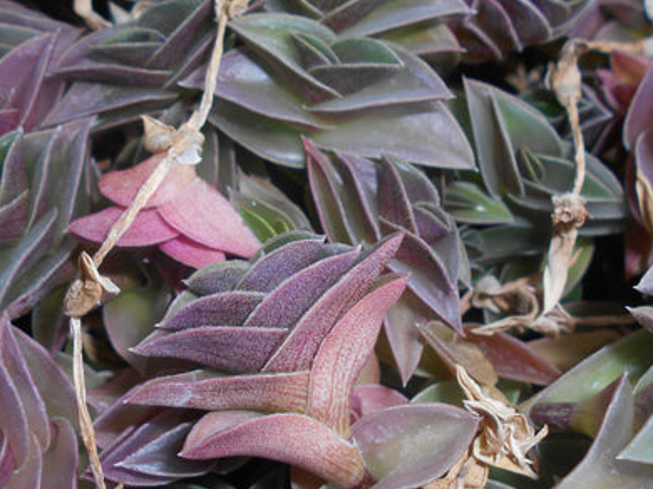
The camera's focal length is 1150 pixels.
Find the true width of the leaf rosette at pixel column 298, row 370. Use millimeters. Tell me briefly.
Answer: Probably around 33 mm.
